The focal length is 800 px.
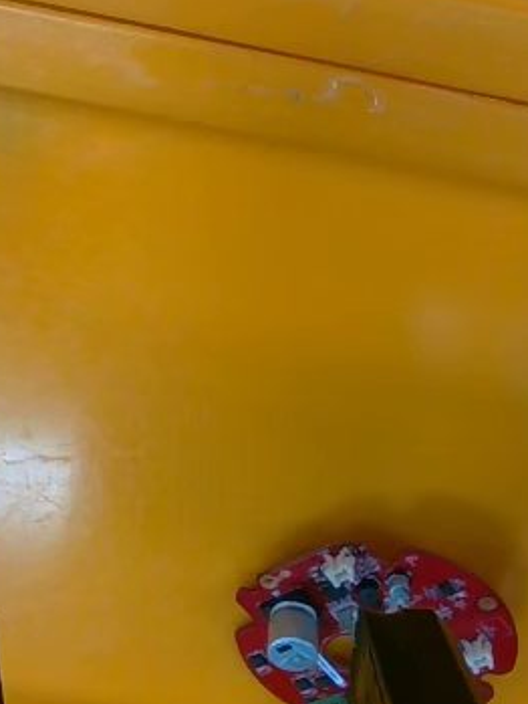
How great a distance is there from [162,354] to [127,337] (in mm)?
11

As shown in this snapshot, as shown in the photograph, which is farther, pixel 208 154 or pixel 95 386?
pixel 95 386

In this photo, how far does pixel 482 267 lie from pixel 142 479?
122 mm

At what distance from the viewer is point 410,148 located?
0.676 ft

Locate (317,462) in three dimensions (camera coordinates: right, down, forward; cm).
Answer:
(1.6, 3.4, 25.8)

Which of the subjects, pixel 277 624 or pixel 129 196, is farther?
pixel 277 624

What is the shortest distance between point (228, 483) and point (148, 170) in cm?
10.5

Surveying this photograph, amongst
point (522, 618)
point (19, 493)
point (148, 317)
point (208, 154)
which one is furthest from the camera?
point (522, 618)

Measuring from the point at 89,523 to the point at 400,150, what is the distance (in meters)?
0.15

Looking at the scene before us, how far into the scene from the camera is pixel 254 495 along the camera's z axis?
261 mm

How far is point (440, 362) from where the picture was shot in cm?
24.5

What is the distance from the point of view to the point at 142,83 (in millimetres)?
189

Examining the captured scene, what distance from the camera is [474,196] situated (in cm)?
22.2

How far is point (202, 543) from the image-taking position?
26.9 centimetres

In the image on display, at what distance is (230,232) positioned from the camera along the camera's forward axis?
0.22 meters

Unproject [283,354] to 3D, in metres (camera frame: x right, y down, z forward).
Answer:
(0.005, 0.000, 0.239)

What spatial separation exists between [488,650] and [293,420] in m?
0.10

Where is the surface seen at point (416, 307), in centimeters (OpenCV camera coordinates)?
(4.4, -1.3, 23.5)

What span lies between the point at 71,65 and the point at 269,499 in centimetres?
14.8

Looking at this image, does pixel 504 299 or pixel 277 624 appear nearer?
pixel 504 299

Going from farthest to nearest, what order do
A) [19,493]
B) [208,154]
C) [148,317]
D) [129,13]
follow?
[19,493]
[148,317]
[208,154]
[129,13]

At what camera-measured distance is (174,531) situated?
266 mm

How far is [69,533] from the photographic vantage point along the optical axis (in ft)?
0.86
